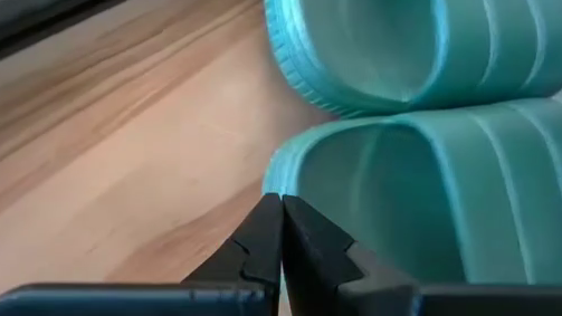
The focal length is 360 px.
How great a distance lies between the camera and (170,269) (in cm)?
12.5

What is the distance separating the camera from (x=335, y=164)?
0.424ft

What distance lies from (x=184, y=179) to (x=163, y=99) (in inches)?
1.24

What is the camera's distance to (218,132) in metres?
0.145

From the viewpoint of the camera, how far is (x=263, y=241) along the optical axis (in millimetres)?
74

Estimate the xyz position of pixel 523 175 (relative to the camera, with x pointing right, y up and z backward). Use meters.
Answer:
(0.084, -0.006, -0.131)

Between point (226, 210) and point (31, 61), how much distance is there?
0.085 meters

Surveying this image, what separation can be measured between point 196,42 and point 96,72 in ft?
0.138

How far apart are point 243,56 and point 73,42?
0.068m

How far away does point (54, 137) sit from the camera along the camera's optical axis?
11.3 centimetres

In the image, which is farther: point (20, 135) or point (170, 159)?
point (170, 159)

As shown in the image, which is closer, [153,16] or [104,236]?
[104,236]

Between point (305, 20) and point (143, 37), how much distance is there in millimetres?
63

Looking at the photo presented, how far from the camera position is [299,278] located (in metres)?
0.084

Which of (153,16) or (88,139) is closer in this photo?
(88,139)

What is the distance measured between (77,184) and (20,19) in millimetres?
55

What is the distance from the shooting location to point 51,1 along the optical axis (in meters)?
0.110

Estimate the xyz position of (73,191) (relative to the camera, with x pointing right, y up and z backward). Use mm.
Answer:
(-68, -11, -113)

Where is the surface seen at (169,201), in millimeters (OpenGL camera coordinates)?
(-41, -16, -129)

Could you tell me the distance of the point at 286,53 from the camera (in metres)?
0.147

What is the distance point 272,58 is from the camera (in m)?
0.167
